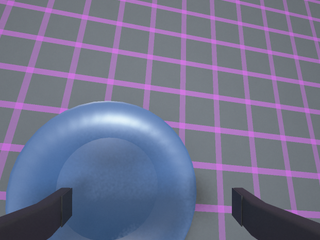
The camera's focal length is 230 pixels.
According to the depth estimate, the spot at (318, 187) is 12 inches from the camera.
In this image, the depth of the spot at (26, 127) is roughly 10 inches.
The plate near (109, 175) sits 10 inches from the camera.
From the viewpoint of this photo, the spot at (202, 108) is 12 inches away.
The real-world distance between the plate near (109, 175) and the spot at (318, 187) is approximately 10 inches.
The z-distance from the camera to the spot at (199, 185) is 10 inches.
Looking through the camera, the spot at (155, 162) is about 10 inches away.
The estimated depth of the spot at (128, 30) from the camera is 13 inches.
